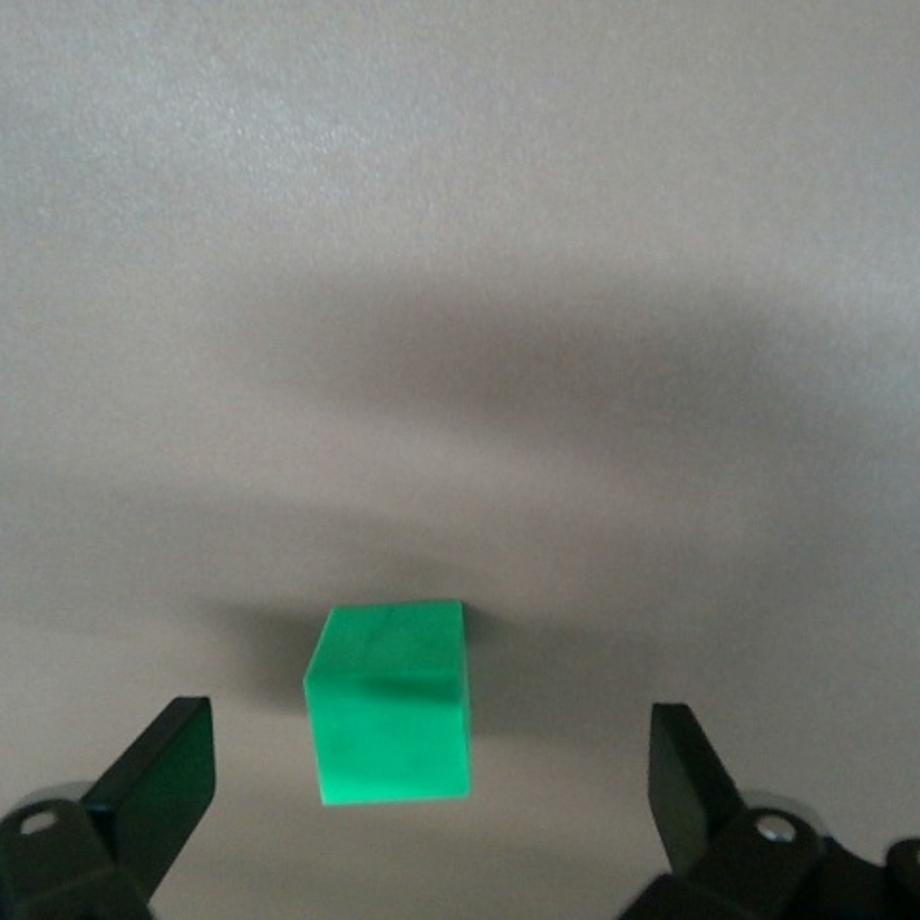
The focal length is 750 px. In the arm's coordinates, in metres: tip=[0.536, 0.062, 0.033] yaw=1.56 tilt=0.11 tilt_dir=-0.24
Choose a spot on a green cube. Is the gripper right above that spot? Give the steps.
Green cube: pixel (393, 702)
Where the gripper would land: (432, 749)
Error right in the picture ≈ -0.007 m
Error up in the picture ≈ 0.014 m
Picture right, in the arm's axes = (cos(yaw), sin(yaw)) = (cos(1.56), sin(1.56)) = (0.011, 1.000)
Picture up, in the arm's axes = (-sin(yaw), cos(yaw)) = (-1.000, 0.011)
Move = error right · picture right + error up · picture up = -0.007 · (0.011, 1.000) + 0.014 · (-1.000, 0.011) = (-0.014, -0.007) m
Target = tip + move = (0.536, 0.062) + (-0.014, -0.007) = (0.522, 0.055) m
Length of the move = √((-0.014)² + (-0.007)²) = 0.016 m
Lined up (within 0.02 m)? 0.016 < 0.02, so yes
